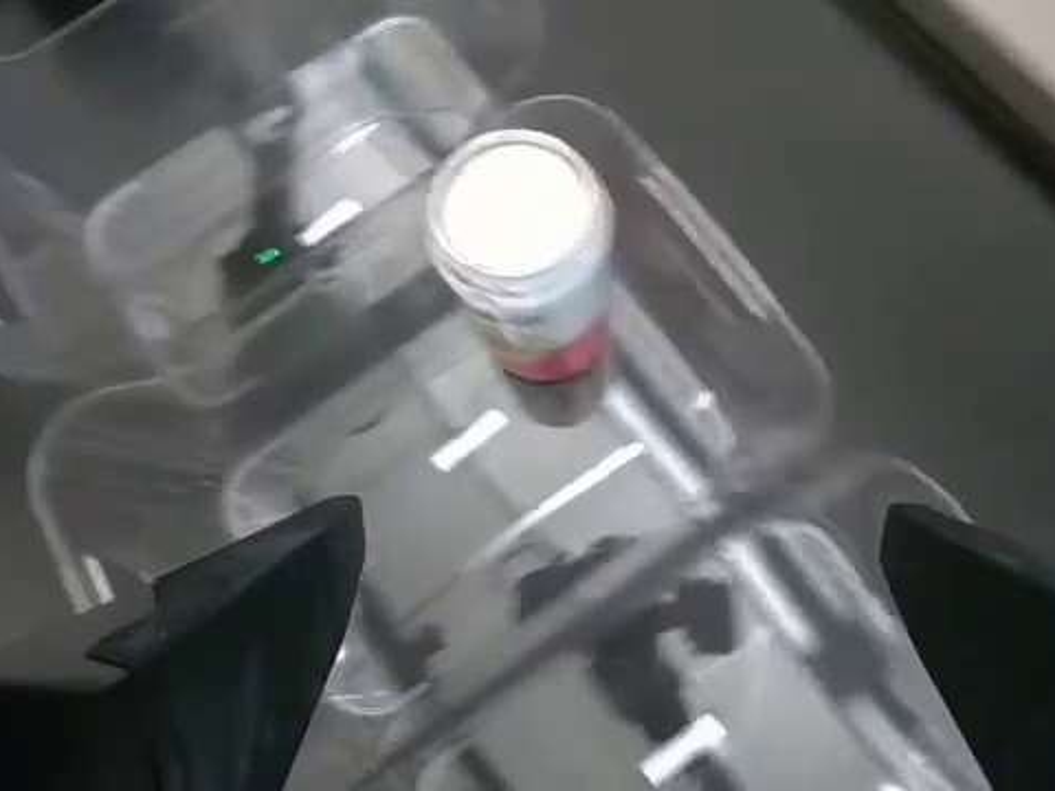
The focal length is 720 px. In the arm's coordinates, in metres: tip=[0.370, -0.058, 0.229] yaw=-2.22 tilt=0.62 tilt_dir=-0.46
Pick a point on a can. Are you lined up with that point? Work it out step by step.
Can: pixel (519, 212)
Going straight down, the gripper lands at: (648, 563)
Gap right in the image ≈ -0.037 m
Gap up in the image ≈ 0.110 m
Image right, in the arm's axes = (cos(yaw), sin(yaw)) = (cos(-2.22), sin(-2.22)) = (-0.605, -0.797)
Image up, in the arm's axes = (-sin(yaw), cos(yaw)) = (0.797, -0.605)
Move = gap right · image right + gap up · image up = -0.037 · (-0.605, -0.797) + 0.110 · (0.797, -0.605) = (0.110, -0.037) m
New position = tip + move = (0.370, -0.058) + (0.110, -0.037) = (0.480, -0.095) m
Length of the move = √(0.110² + (-0.037)²) = 0.116 m
Lined up (within 0.02 m)? 0.116 ≥ 0.02, so no
